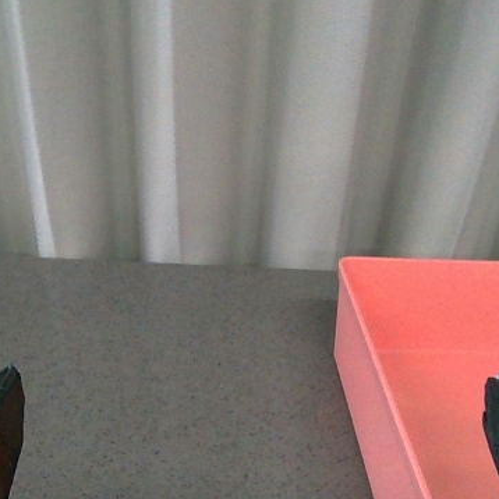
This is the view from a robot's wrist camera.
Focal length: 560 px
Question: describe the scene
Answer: A speckled grey surface fills the lower part of the view, with an open pink container at the right. Pale grey-white pleated fabric hangs across the back. Dark gripper tips poke in at the left and right edges.

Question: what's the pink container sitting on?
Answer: It's sitting on the speckled grey surface.

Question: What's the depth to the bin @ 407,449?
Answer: approximately 30.9 cm

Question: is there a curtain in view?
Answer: Yes, there is.

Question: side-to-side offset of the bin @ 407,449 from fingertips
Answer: 10.9 cm to the right

